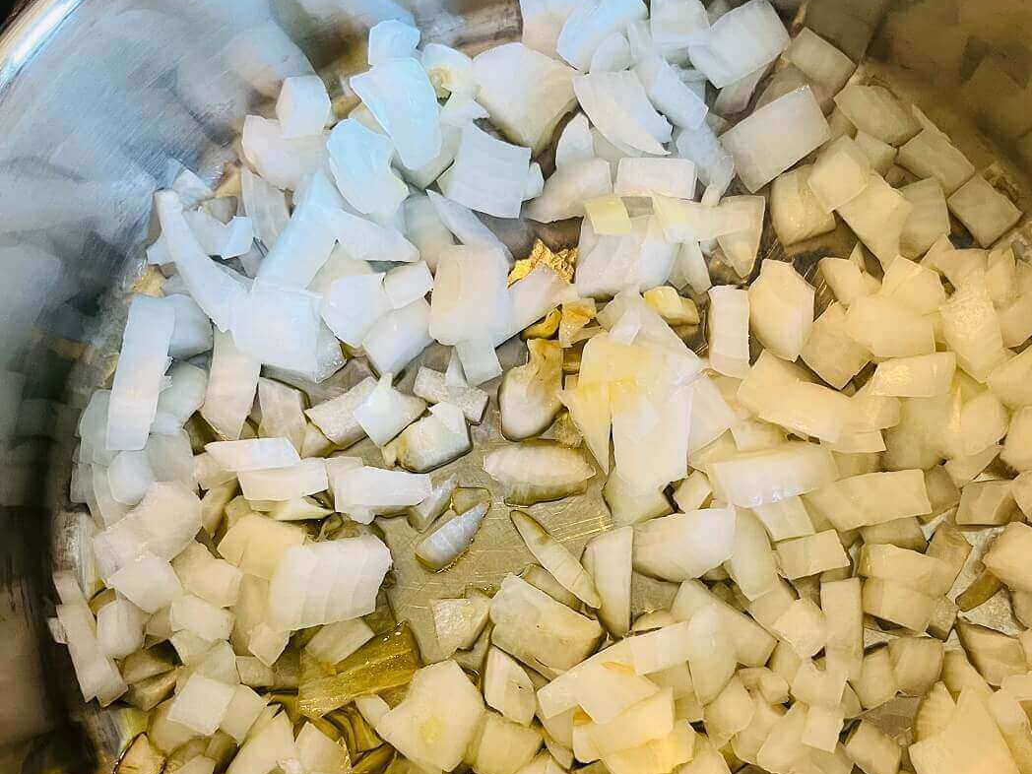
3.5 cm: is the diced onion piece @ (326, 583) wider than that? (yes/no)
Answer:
No
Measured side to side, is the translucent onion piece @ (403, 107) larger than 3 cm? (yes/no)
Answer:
No
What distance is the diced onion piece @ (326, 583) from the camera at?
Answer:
26.4 cm
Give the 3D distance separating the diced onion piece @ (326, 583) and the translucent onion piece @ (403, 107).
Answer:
9.5 cm
